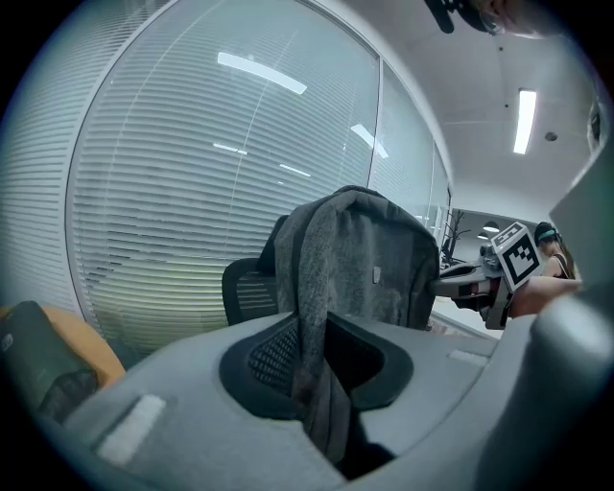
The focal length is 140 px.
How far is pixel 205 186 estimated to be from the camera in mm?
319

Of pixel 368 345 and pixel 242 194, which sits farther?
pixel 242 194

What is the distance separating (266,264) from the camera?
1.125ft

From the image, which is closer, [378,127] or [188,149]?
[188,149]

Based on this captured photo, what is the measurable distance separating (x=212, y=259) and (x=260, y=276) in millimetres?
152

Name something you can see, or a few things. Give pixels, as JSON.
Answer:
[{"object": "grey shoulder strap", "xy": [321, 384]}]

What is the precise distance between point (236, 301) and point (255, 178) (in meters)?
0.353

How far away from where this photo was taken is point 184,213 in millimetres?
305

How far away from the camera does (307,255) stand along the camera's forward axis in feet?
0.310

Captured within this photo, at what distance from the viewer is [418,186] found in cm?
94.8

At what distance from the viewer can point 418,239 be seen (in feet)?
0.613

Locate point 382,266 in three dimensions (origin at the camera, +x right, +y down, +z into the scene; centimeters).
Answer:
(9.4, 2.7, 16.9)

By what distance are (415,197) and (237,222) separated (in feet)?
4.004

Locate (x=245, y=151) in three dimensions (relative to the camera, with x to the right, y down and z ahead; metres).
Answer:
(-0.176, -0.261, 0.348)

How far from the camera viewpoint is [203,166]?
11.90 inches

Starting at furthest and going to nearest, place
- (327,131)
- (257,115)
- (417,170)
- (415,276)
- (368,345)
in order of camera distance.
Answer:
(417,170) → (327,131) → (257,115) → (415,276) → (368,345)

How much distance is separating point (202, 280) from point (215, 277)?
3.9cm

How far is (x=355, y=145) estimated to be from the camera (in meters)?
0.542
